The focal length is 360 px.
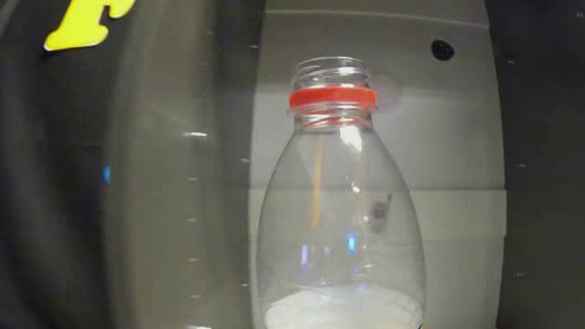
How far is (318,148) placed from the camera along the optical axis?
0.108 meters

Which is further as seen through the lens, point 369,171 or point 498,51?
point 498,51

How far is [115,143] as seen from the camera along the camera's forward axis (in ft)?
0.524

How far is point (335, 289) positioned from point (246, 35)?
0.378 metres

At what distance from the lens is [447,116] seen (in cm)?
44.3

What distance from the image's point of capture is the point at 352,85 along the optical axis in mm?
111

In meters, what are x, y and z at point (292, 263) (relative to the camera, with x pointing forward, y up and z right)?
(0.100, -0.033, -0.001)

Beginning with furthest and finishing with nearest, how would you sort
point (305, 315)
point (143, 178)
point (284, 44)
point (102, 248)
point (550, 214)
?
point (102, 248) → point (284, 44) → point (550, 214) → point (143, 178) → point (305, 315)

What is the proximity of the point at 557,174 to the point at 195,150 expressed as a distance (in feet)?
1.180

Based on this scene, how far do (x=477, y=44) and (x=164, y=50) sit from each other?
473 mm

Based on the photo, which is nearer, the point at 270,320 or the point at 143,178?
the point at 270,320

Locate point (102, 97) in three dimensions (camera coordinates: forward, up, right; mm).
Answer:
(648, 158, -406)

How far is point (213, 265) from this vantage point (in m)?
0.286

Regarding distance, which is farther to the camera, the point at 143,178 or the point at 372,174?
the point at 143,178

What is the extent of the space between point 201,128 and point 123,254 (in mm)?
142

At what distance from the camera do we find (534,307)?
305 mm

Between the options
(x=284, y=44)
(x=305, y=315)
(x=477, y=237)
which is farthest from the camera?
(x=284, y=44)

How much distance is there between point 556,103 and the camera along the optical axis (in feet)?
0.988

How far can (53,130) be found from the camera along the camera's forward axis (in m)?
0.629

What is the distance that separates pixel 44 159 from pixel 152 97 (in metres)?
0.633

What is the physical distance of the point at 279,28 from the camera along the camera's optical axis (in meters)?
0.485

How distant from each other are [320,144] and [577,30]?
34.8 centimetres

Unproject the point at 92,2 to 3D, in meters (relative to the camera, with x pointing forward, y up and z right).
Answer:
(0.696, 0.462, -0.530)
